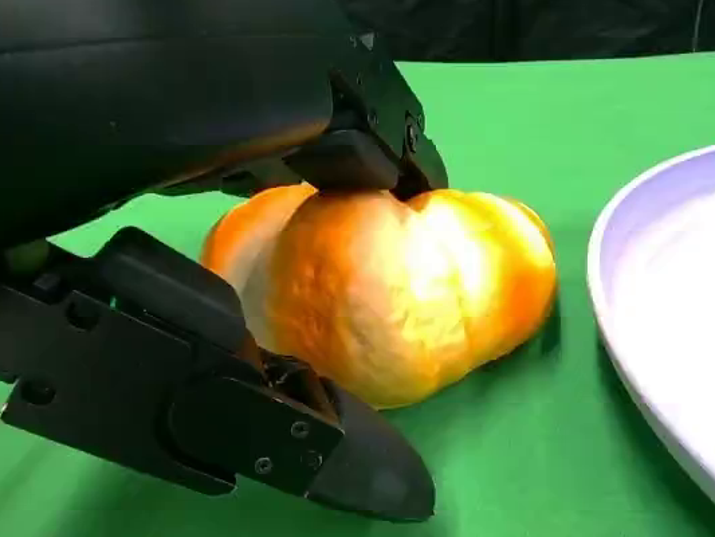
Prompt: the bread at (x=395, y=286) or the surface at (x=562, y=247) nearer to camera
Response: the bread at (x=395, y=286)

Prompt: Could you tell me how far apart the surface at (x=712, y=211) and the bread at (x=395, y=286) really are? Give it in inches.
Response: 5.2 in

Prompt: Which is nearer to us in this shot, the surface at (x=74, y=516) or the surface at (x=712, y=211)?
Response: the surface at (x=74, y=516)

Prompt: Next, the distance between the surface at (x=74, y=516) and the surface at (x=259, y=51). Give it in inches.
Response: 4.7 in

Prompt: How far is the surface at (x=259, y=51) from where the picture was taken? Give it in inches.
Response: 3.2 in

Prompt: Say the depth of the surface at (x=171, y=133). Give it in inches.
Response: 2.7 in

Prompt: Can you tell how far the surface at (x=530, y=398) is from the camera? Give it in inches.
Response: 5.5 in

